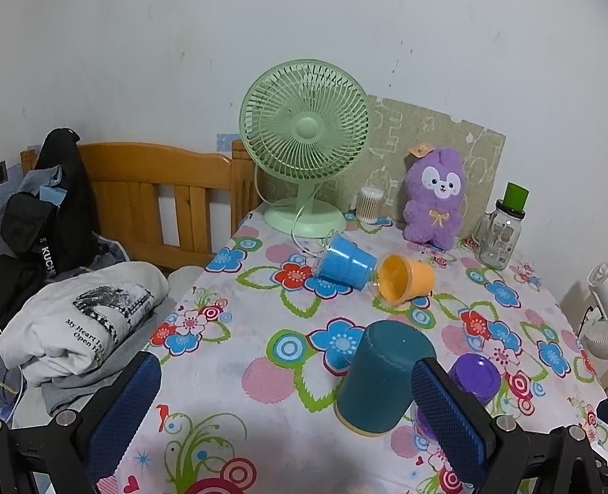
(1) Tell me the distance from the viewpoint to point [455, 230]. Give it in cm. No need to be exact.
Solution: The depth is 60 cm.
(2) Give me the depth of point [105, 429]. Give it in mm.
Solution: Roughly 57 mm from the viewpoint.
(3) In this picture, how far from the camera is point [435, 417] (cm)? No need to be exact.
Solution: 8 cm from the camera.
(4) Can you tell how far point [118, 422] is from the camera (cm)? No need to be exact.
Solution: It's 7 cm away.
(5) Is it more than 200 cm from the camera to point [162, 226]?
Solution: nope
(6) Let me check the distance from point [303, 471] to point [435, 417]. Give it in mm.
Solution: Approximately 184 mm.
